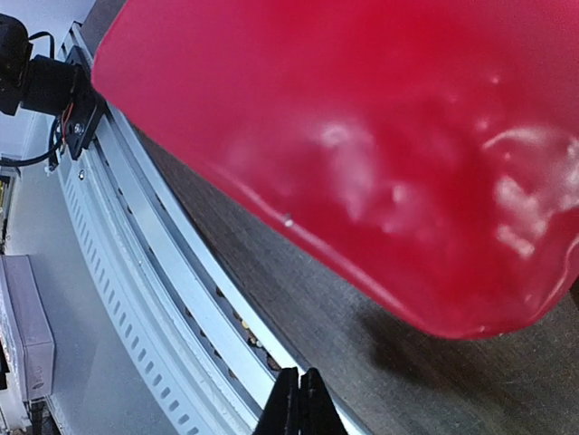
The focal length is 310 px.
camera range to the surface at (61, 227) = 27.9cm
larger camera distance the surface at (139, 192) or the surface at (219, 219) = the surface at (139, 192)
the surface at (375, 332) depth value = 11.9cm
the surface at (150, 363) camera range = 18.7cm
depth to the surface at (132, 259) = 19.7cm
